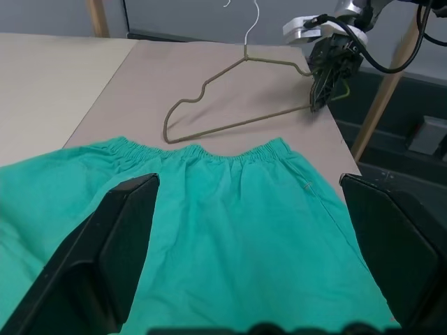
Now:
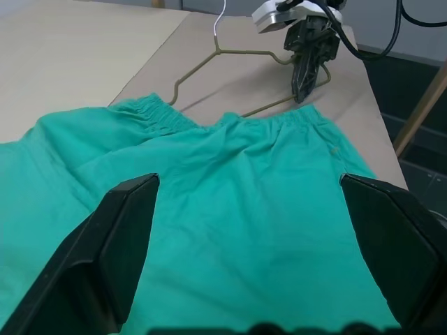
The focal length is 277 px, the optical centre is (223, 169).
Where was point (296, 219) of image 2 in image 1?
[280, 269]
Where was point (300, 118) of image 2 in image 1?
[267, 153]
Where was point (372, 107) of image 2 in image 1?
[333, 129]
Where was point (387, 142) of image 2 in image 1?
[353, 165]
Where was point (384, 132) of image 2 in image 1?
[349, 155]
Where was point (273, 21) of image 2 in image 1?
moved
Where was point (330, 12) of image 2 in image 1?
moved
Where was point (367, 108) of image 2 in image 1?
[329, 131]
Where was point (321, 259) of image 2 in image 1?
[313, 314]
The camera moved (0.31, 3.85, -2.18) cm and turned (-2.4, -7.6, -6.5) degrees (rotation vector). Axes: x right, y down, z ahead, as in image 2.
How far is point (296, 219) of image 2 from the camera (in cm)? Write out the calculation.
Match in image 1: (280, 269)
Lens distortion: small
Without the rotation = (280, 269) rotated by (2.4, 7.6, 6.5) degrees = (307, 267)
Shift in y = 267 - 219 = 48 px
Pixels from centre = 267 - 169 = 98 px
Depth = (focal length × move down - pixels from centre × move ahead) / shift = (277 × 3.85 - 98 × (-2.18)) / 48 = (1066.45 - (-213.64)) / 48 = 1280.09 / 48 = 26.7 cm
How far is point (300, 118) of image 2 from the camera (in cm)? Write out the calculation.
Match in image 1: (267, 153)
Lens distortion: small
Without the rotation = (267, 153) rotated by (2.4, 7.6, 6.5) degrees = (308, 148)
Shift in y = 148 - 118 = 30 px
Pixels from centre = 148 - 169 = -21 px
Depth = (focal length × move down - pixels from centre × move ahead) / shift = (277 × 3.85 - (-21) × (-2.18)) / 30 = (1066.45 - 45.78) / 30 = 1020.67 / 30 = 34.0 cm
